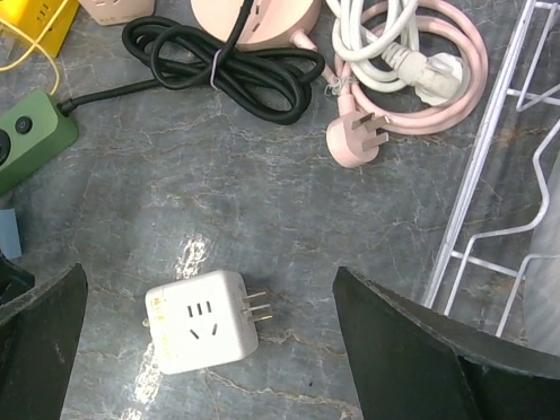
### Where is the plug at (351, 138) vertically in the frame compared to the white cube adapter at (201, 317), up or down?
up

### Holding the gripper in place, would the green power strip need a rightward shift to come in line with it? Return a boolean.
true

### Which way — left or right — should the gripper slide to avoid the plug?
left

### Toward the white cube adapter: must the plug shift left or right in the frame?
left

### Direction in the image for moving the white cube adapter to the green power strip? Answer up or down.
up

